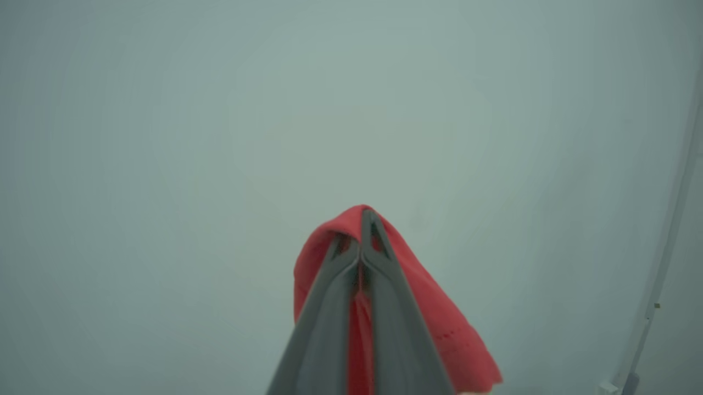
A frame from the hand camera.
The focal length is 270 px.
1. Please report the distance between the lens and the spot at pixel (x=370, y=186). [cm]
44 cm
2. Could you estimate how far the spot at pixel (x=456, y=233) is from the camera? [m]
0.51 m
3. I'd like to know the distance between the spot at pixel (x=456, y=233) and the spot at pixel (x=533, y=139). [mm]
247 mm
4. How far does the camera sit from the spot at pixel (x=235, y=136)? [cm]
36 cm
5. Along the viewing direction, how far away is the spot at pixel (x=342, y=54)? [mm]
394 mm
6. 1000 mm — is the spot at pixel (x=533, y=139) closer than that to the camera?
yep
